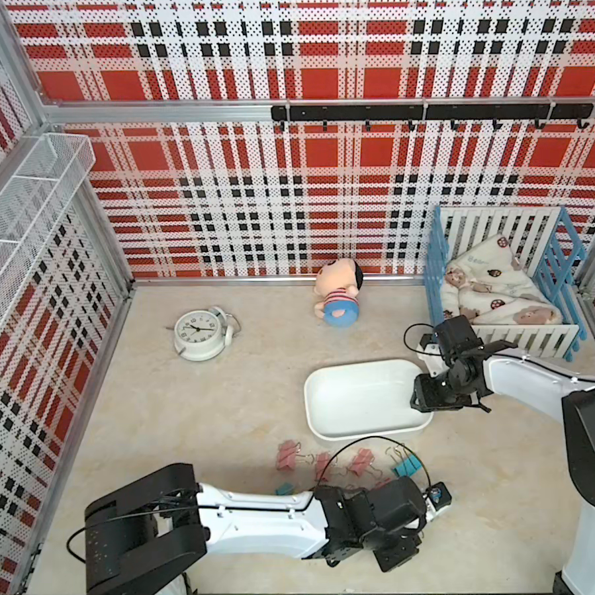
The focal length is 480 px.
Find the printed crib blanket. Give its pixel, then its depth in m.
(488, 284), 1.191 m
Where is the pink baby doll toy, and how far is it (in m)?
(339, 280), 1.131 m
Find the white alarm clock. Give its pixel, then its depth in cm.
(200, 335), 107.5 cm
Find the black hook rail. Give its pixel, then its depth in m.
(280, 114), 0.899 m
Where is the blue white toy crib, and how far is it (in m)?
(516, 274), 1.183 m
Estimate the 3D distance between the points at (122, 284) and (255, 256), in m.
0.34
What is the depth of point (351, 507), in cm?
64.6
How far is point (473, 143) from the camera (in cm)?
100.4
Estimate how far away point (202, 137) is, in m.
0.98
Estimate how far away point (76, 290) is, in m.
1.07
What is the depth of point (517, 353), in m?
0.70
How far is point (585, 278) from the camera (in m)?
1.24
